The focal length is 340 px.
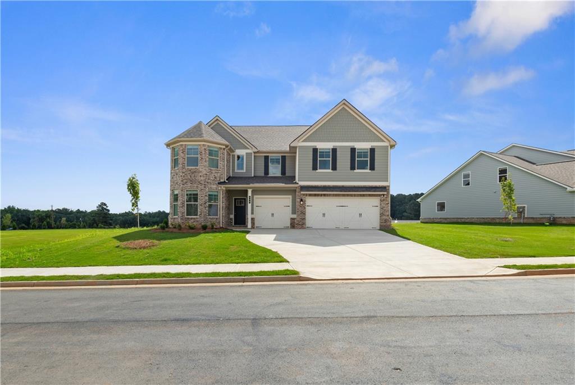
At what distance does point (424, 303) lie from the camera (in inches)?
296

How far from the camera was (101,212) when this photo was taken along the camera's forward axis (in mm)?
63031

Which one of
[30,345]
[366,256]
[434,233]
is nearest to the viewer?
[30,345]

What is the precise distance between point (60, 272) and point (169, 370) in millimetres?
9593

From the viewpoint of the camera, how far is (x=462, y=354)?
16.0ft

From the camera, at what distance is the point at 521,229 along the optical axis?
24656 millimetres

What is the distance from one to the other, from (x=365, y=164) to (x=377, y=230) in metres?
4.98

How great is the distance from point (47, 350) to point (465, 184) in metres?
38.2

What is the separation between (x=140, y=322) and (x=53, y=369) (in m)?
1.94

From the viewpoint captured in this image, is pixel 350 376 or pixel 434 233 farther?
pixel 434 233

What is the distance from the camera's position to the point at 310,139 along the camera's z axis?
25.4 meters

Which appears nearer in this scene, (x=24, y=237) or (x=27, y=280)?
(x=27, y=280)

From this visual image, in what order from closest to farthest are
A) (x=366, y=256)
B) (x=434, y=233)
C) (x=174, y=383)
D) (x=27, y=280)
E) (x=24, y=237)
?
(x=174, y=383)
(x=27, y=280)
(x=366, y=256)
(x=434, y=233)
(x=24, y=237)

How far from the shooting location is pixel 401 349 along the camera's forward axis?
5090 millimetres

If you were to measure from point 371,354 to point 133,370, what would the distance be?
3355 millimetres

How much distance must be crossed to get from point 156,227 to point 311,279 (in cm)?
1747

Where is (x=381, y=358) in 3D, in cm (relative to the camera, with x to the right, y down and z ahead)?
(134, 236, 479)

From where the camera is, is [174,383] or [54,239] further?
[54,239]

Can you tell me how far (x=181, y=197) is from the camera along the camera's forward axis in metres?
23.5

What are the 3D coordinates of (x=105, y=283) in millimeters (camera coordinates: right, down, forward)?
(-5615, 2812, 10375)

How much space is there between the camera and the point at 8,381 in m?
4.40

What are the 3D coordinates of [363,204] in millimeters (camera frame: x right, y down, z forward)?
(5692, 882, 25109)

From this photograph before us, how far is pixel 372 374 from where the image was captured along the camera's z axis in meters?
4.34
